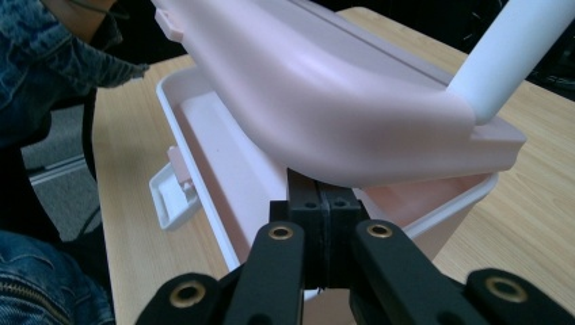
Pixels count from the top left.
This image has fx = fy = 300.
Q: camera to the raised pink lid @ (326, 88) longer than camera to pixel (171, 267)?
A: no
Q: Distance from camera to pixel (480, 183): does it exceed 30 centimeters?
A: no
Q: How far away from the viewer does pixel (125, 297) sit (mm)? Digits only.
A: 259
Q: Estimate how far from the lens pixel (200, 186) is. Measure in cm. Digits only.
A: 17
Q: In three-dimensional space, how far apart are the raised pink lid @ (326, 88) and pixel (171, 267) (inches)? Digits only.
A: 10
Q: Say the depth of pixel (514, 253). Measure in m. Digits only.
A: 0.26
